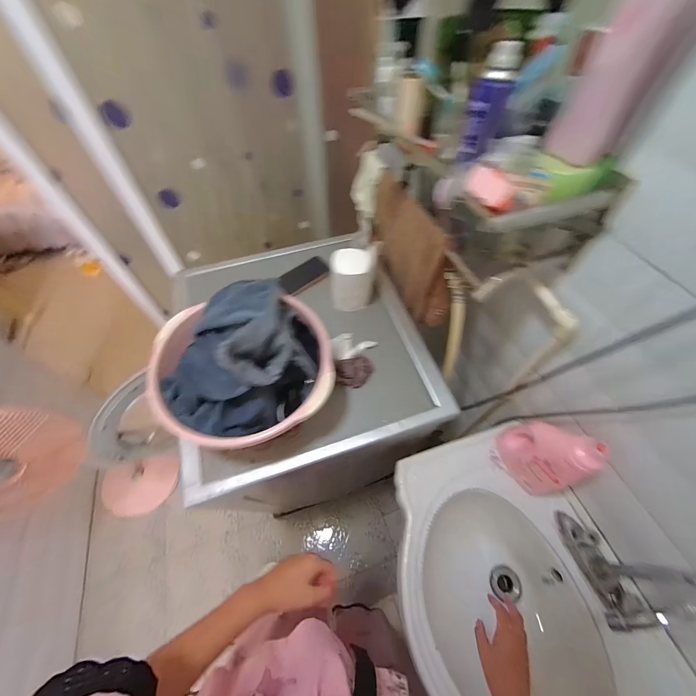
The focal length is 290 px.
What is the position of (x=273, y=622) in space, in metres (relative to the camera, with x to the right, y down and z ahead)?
(-0.141, 0.520, 0.557)

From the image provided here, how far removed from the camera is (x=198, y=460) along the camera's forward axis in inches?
21.54

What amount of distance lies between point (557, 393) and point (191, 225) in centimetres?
110.2

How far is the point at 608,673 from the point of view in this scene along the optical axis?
51.2 centimetres

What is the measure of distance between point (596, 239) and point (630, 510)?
0.481 metres

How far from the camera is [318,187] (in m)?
0.993

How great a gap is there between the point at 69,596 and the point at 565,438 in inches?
66.06

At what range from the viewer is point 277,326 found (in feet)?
1.544

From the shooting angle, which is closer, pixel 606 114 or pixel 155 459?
pixel 606 114

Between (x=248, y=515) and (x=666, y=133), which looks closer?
(x=666, y=133)

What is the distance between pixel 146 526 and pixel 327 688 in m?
1.241

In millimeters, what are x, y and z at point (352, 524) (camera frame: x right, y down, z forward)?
(19, 788, 1311)

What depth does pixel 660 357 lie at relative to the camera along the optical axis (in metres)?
0.421

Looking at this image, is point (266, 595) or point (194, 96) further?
point (194, 96)

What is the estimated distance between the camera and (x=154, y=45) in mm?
661

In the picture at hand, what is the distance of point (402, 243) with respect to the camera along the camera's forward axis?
0.699 m

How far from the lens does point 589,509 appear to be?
61.7 centimetres

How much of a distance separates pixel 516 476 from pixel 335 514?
3.094 feet

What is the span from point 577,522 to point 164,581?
1.438m

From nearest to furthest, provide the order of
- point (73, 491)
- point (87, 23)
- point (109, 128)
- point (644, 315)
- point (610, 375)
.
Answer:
1. point (644, 315)
2. point (610, 375)
3. point (87, 23)
4. point (109, 128)
5. point (73, 491)

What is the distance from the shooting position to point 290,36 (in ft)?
2.359

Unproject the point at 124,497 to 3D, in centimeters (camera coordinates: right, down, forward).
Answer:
(-94.9, 63.4, 125.1)

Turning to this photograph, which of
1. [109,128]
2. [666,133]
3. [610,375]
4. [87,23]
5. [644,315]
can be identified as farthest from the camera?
[109,128]
